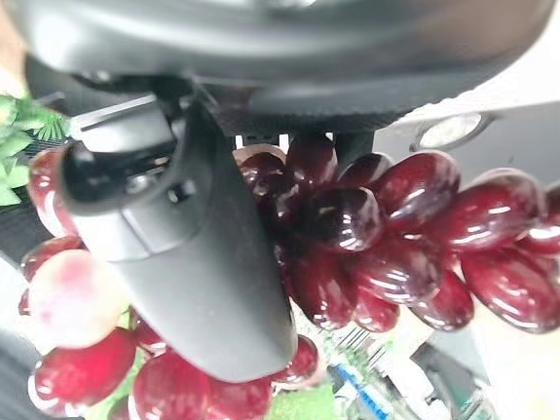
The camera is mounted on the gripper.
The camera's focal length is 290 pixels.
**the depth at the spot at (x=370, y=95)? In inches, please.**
2.5

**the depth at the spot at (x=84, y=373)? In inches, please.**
3.7

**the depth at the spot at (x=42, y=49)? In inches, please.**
1.8

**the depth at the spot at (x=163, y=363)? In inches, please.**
3.8

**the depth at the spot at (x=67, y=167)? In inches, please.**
2.3

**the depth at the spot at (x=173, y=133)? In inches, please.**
2.3

